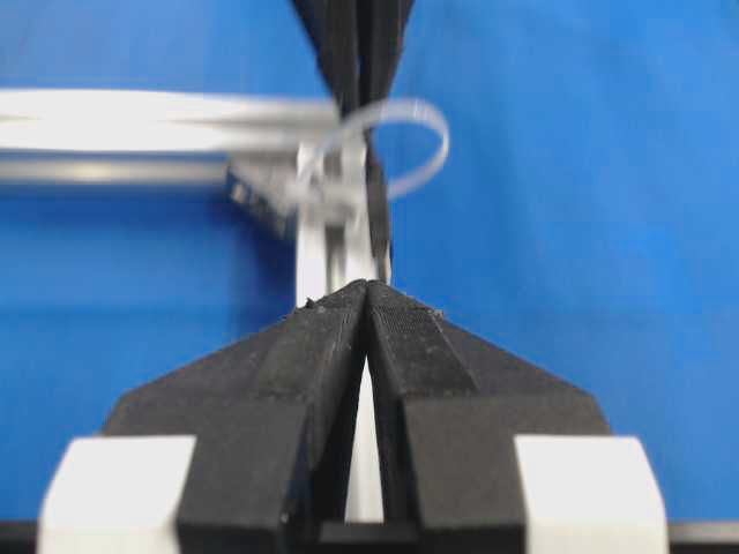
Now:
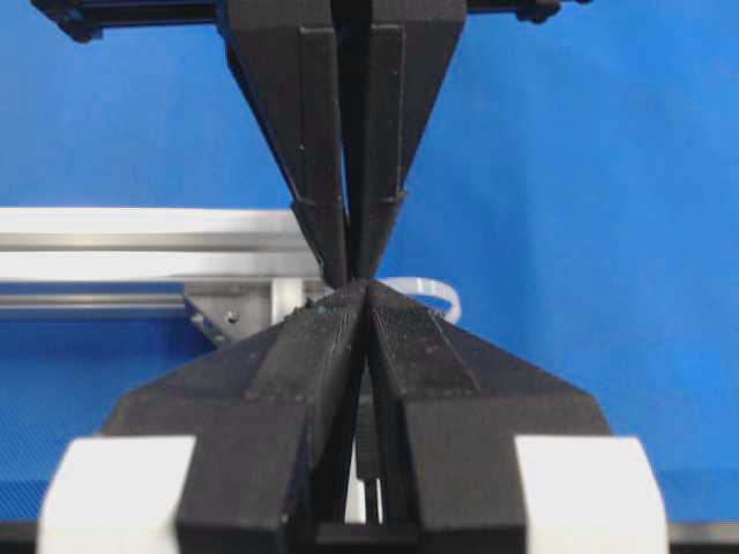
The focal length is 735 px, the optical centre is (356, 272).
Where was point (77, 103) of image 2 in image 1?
[133, 40]
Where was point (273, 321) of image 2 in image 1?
[299, 176]
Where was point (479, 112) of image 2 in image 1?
[465, 51]
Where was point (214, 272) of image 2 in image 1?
[251, 143]
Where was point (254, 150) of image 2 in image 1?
[278, 76]
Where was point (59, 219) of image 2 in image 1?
[125, 107]
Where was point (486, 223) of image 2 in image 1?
[473, 128]
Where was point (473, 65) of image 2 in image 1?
[460, 17]
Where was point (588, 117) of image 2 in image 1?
[557, 54]
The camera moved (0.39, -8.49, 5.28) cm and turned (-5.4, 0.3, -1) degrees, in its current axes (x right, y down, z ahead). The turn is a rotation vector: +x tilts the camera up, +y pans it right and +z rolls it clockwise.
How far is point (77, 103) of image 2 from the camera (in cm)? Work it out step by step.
In image 1: (133, 40)
Lens distortion: small
Without the rotation = (133, 40) rotated by (5.4, -0.3, 1) degrees = (126, -43)
Disparity in y = -43 - 103 = -146 px
Pixels from centre = -43 - 272 = -315 px
Depth = (focal length * move down - pixels from centre * move ahead) / disparity = (735 * (-8.49) - (-315) * 5.28) / (-146) = (-6240.15 - (-1663.2)) / (-146) = -4576.95 / (-146) = 31.3 cm
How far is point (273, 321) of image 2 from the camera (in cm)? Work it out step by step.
In image 1: (299, 176)
Lens distortion: small
Without the rotation = (299, 176) rotated by (5.4, -0.3, 1) degrees = (296, 103)
Disparity in y = 103 - 321 = -218 px
Pixels from centre = 103 - 272 = -169 px
Depth = (focal length * move down - pixels from centre * move ahead) / disparity = (735 * (-8.49) - (-169) * 5.28) / (-218) = (-6240.15 - (-892.32)) / (-218) = -5347.83 / (-218) = 24.5 cm
